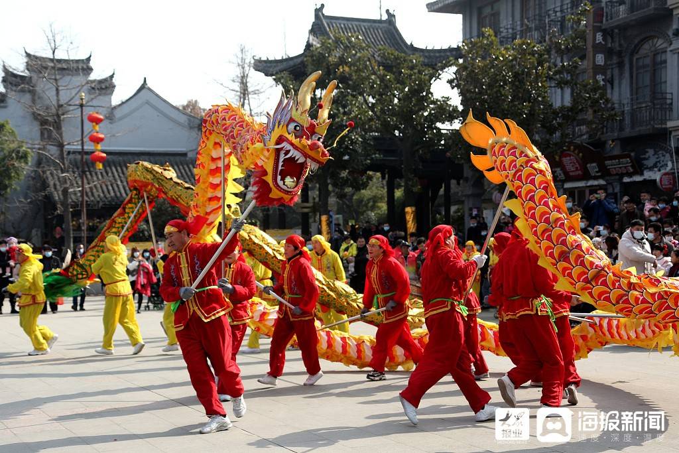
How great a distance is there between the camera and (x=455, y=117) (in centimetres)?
1866

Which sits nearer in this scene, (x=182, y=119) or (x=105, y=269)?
(x=105, y=269)

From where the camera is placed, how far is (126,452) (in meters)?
5.38

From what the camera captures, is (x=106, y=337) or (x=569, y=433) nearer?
(x=569, y=433)

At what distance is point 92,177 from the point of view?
83.0 ft

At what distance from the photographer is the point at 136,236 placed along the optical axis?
2425 cm

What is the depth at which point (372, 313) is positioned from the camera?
8156mm

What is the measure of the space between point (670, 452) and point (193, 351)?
3.32m

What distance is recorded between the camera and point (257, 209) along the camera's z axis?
78.2 feet

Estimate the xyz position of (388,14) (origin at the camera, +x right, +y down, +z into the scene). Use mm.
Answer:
(1702, -7310, 27906)

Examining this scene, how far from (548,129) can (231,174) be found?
1018cm

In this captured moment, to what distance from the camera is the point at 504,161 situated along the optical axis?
680 cm

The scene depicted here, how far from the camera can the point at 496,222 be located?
6410 mm

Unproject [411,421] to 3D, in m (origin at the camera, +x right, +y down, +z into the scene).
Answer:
(0.52, 1.41, 5.88)

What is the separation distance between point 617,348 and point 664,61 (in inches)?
436

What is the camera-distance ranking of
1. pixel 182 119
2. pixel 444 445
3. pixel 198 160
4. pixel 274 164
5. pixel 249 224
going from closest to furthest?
pixel 444 445, pixel 274 164, pixel 198 160, pixel 249 224, pixel 182 119

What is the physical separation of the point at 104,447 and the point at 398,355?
3601 millimetres

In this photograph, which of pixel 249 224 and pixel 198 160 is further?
pixel 249 224

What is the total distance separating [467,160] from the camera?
18688mm

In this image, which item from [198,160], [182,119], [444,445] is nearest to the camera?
[444,445]

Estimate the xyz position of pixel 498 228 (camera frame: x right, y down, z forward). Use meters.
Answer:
(3.20, 0.04, 16.34)

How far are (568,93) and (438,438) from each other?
17.7 meters

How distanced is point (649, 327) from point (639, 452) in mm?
2155
